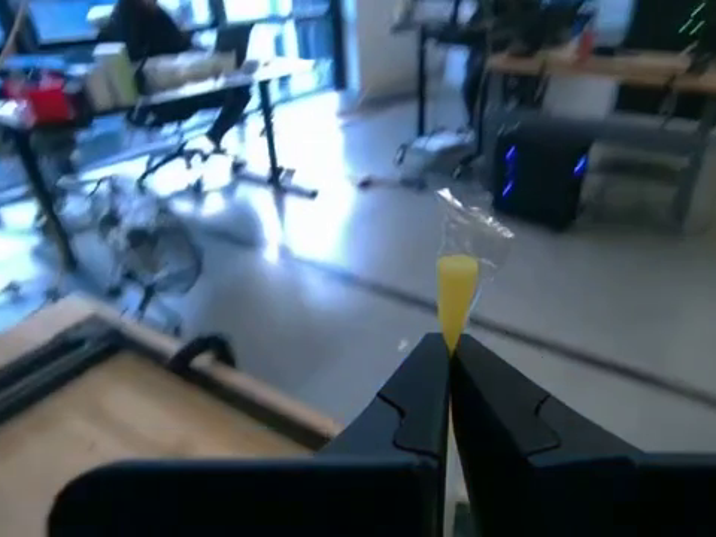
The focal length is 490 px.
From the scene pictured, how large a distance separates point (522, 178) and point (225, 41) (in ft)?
7.563

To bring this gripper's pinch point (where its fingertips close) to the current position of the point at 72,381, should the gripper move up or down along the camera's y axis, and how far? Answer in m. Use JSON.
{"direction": "down", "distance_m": 0.125}

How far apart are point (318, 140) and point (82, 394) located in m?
3.925

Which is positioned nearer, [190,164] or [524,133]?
[524,133]

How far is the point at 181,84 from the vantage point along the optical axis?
3.034 m

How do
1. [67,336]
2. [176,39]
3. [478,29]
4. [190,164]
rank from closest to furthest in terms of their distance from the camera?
[67,336], [478,29], [176,39], [190,164]

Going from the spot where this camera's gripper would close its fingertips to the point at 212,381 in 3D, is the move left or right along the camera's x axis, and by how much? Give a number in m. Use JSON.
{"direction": "left", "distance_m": 0.201}

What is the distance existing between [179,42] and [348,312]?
7.835ft

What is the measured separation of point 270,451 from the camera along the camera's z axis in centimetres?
53.2

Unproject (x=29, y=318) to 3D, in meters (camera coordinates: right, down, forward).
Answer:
(-0.483, 0.074, 0.759)

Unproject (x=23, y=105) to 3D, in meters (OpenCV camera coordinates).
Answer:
(-1.471, -0.722, 2.279)

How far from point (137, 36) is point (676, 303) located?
3.406 metres

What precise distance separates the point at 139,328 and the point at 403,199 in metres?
2.596

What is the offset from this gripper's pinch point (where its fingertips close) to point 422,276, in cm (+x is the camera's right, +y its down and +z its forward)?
(30.1, 2.1, 224.5)

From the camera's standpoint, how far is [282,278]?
7.873 feet

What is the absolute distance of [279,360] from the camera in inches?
74.06

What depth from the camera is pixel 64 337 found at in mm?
707

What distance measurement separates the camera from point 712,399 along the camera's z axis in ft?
5.047

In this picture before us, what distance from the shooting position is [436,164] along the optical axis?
371.2 cm

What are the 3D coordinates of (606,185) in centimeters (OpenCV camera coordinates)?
(169.8, -56.6, 314.5)

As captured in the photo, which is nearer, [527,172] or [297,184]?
[527,172]

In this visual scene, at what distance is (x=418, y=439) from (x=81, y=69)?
285.7 cm

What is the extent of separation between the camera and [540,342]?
1.850 metres

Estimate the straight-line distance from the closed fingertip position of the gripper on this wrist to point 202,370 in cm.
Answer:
58.4

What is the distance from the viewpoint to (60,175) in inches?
109.33

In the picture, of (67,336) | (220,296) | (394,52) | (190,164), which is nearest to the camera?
(67,336)

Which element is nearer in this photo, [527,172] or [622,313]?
[622,313]
